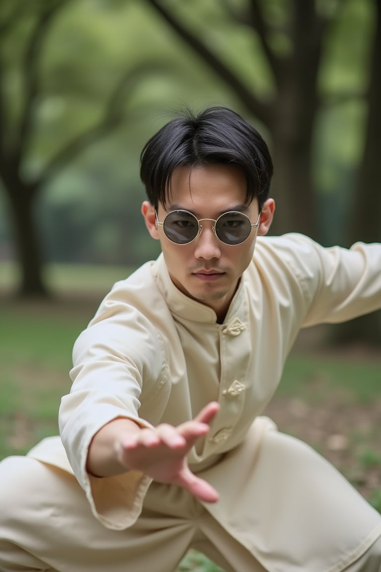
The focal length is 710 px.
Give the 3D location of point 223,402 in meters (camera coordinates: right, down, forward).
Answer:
(0.13, 0.45, 2.73)

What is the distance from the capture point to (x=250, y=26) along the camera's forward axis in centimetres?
1017

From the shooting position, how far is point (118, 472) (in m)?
1.87

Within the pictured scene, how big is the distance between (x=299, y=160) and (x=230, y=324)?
7.23 metres

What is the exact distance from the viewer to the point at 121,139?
1992 centimetres

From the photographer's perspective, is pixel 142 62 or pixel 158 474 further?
pixel 142 62

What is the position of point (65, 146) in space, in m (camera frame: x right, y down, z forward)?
(-3.15, -3.53, 17.81)

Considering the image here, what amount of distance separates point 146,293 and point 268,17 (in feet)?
32.3

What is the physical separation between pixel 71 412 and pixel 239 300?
967mm

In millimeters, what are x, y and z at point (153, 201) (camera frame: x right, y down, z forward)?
(-145, -325, 2723)

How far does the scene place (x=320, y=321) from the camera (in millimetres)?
3250

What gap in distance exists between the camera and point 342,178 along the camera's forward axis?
27109 mm

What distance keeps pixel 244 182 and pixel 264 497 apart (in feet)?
4.15

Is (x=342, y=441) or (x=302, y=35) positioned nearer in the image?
(x=342, y=441)

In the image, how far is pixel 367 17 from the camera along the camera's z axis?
11.3 meters

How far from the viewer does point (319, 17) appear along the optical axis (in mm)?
9344

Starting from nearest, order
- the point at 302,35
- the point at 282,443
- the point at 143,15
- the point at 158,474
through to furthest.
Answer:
1. the point at 158,474
2. the point at 282,443
3. the point at 302,35
4. the point at 143,15

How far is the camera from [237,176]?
254 centimetres

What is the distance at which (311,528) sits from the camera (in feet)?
8.92

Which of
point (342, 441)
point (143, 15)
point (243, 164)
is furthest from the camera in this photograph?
point (143, 15)

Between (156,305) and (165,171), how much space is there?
1.63ft

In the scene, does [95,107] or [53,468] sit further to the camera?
[95,107]

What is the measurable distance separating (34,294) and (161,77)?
234 inches
